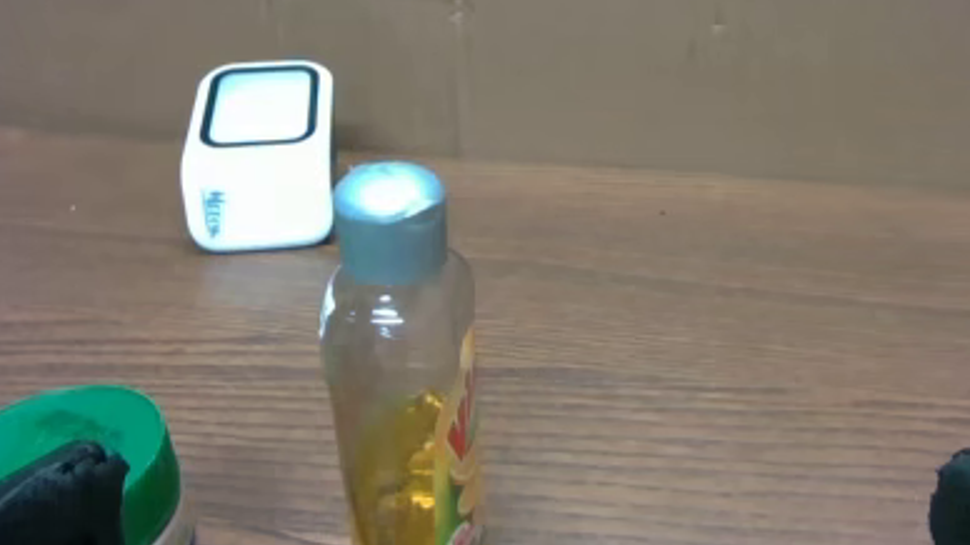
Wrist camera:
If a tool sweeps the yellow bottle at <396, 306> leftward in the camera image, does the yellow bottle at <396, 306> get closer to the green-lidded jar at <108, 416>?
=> yes
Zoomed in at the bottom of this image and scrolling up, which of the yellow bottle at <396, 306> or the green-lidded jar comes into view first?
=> the green-lidded jar
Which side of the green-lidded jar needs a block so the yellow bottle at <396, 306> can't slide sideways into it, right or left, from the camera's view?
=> right
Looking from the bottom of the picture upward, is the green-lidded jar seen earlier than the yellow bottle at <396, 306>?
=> yes
